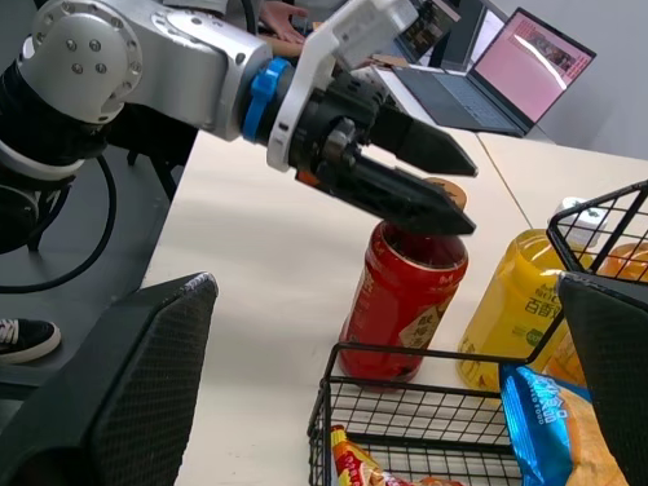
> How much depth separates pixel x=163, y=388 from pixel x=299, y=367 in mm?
299 mm
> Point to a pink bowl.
This photo doesn't show any pink bowl.
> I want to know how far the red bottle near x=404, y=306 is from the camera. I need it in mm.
313 mm
